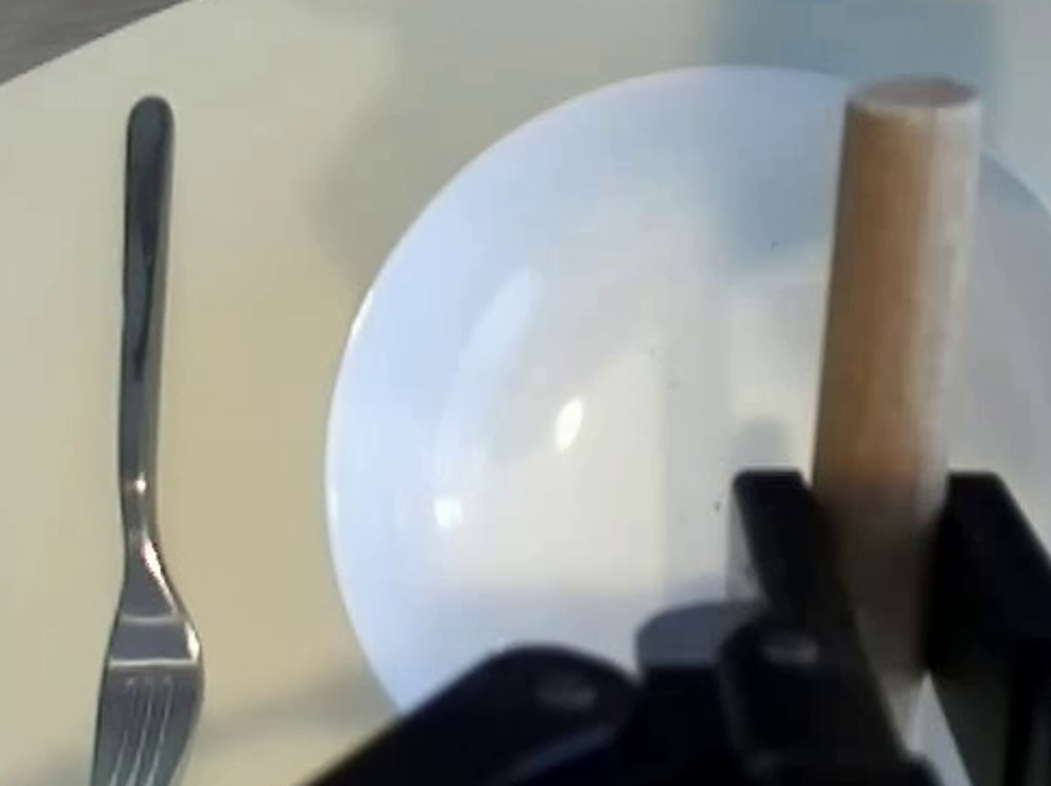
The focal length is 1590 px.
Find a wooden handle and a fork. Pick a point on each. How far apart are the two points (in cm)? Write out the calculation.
Wooden handle: at (904, 204), depth ≈ 14.7 cm
Fork: at (154, 680), depth ≈ 41.2 cm
Gap across the image ≈ 16.6 cm
Depth gap = 41.2 - 14.7 = 26.5 cm
Straight-line distance = √(gap across the image² + depth gap²) = √(16.6² + 26.5²) = 31.3 cm
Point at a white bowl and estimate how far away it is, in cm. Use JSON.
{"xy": [588, 330], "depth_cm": 38.3}
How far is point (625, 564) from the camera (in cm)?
38.1
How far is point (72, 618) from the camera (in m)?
0.42
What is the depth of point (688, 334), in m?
0.39
